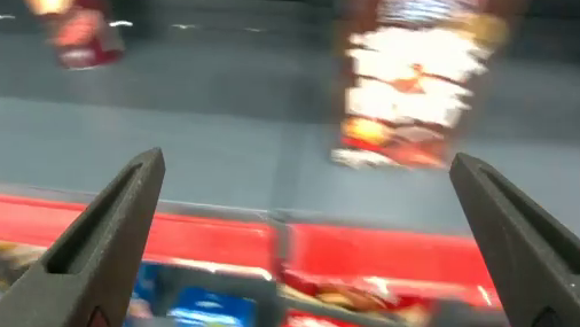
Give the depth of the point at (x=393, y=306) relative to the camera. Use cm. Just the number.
52.0

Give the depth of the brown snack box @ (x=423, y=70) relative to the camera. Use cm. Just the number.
26.6

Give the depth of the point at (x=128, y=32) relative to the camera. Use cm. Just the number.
48.3

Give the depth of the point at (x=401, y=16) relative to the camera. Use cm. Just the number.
24.7

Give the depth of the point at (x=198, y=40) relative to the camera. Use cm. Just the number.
47.0

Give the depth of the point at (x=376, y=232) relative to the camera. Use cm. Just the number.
27.1

